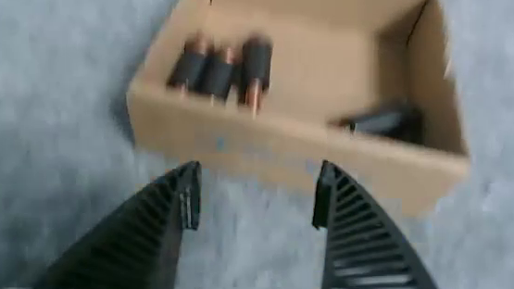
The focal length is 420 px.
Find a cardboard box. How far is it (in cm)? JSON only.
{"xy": [358, 39], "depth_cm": 30.0}
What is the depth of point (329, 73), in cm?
27.3
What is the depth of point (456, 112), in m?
0.195
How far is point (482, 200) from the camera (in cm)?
21.8
